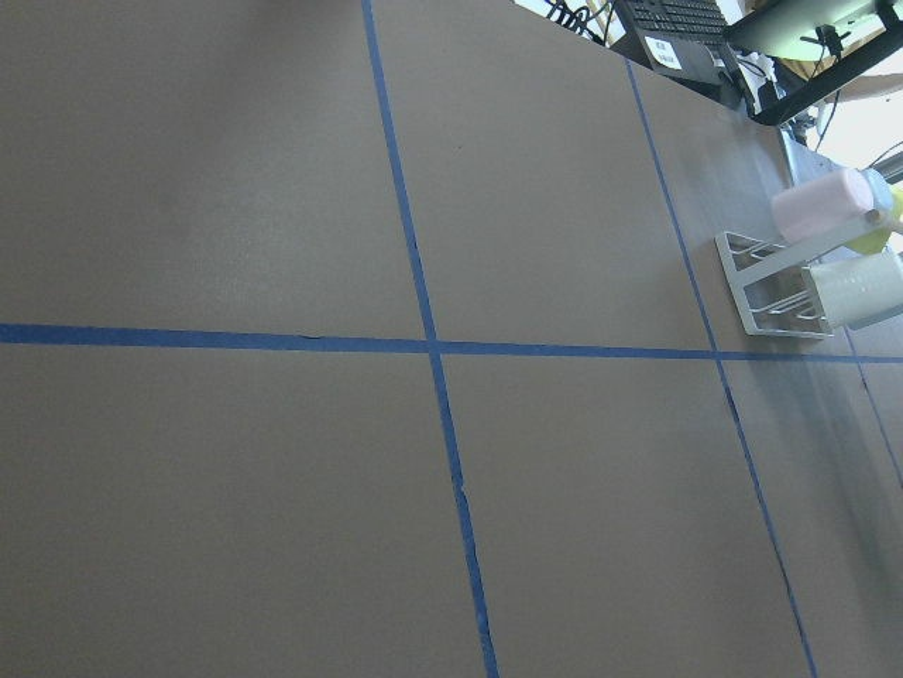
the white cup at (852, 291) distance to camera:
757 mm.
